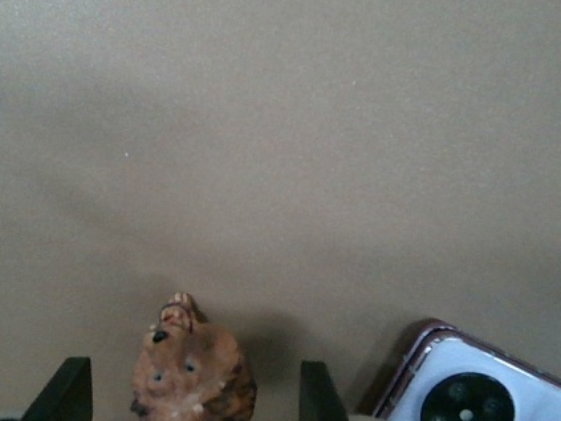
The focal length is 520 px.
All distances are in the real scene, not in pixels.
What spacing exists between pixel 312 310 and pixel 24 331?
0.350 ft

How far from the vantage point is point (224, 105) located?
173 millimetres

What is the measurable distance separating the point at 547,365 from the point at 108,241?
164 millimetres

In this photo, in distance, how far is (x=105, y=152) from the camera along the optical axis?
17.3cm

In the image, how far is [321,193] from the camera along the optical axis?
0.180 metres

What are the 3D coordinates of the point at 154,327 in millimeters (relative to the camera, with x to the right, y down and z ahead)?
(-31, 29, 123)

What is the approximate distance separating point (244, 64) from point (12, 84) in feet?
0.262

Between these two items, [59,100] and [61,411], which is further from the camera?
[59,100]

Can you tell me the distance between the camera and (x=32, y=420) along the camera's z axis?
11.7 cm

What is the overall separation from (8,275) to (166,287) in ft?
0.191

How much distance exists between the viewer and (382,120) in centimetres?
17.7

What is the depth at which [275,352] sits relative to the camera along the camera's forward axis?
0.617 ft

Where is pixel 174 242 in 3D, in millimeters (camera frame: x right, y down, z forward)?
(-38, 11, 180)

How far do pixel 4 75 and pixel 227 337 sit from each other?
11.9cm

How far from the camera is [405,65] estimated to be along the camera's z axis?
175 mm

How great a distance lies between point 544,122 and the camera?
0.592ft

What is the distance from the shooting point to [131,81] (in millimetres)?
170

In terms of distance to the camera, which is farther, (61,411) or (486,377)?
(486,377)

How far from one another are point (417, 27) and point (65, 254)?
5.64 inches

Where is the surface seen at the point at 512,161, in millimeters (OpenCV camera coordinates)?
(78, -17, 182)

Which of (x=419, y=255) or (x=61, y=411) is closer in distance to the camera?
(x=61, y=411)
